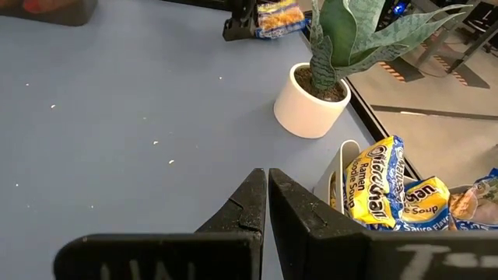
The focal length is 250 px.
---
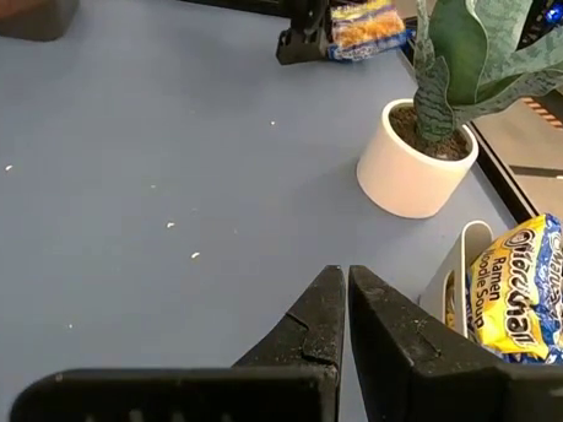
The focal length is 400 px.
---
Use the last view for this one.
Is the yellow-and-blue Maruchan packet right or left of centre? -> right
